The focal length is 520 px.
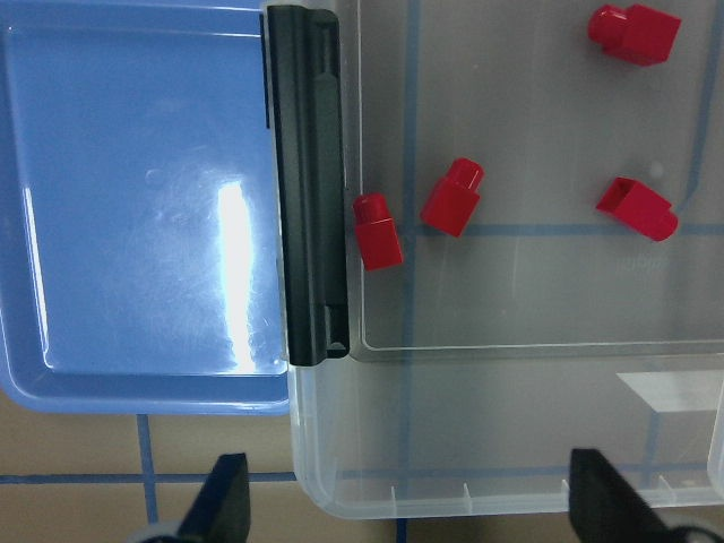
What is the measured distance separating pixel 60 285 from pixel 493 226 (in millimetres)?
369

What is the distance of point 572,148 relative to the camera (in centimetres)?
43.1

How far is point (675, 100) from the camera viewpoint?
1.390ft

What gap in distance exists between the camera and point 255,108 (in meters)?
0.412

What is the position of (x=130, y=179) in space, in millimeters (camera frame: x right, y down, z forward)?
(-188, -76, 422)

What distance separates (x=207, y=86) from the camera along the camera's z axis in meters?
0.407

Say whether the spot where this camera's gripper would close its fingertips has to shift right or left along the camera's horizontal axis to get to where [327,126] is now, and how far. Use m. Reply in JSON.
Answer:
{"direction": "left", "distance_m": 0.031}

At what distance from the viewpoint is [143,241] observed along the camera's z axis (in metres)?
0.435

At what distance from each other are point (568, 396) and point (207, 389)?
0.326m

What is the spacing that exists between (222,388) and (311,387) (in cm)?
19.7

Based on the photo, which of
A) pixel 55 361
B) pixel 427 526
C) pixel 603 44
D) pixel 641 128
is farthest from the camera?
pixel 427 526

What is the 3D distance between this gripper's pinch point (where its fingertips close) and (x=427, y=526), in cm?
40.8

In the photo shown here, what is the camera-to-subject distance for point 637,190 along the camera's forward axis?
408 millimetres

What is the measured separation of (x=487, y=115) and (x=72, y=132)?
0.328m

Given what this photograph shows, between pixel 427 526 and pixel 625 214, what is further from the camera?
pixel 427 526

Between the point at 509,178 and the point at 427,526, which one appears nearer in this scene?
the point at 509,178

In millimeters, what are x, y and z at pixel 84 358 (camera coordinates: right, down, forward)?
(-245, 74, 458)

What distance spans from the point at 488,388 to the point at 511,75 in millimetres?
270

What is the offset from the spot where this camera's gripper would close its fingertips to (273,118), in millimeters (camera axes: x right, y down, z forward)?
(-57, -134, 97)

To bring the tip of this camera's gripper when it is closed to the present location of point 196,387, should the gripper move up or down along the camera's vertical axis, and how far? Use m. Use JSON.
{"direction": "down", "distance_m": 0.042}

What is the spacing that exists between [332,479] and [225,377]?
0.621ft

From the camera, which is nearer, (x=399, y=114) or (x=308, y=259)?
(x=308, y=259)

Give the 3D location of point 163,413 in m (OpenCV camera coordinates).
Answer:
(-0.173, 0.120, 0.450)

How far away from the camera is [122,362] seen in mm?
461

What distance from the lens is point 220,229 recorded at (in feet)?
1.425

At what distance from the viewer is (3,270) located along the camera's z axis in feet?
1.363

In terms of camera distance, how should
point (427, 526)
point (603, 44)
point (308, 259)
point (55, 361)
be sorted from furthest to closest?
point (427, 526)
point (55, 361)
point (603, 44)
point (308, 259)
